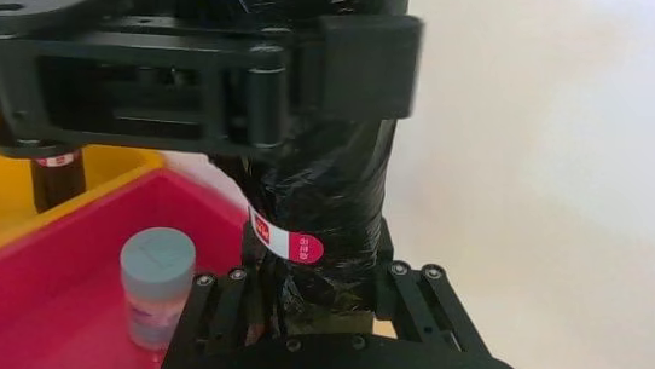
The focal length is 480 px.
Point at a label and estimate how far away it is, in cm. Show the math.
Location: (297, 244)
Edges: (250, 223), (321, 259)
Span in the image = √((321 − 250)² + (259 − 223)²) = 80 px
Physical span ≈ 2.3 cm
Distance = focal length × physical span / span in the image = 480 × 2.3 / 80 = 13.8 cm
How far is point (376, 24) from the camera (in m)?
0.079
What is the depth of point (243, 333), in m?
0.134
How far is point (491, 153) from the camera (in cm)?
25.7
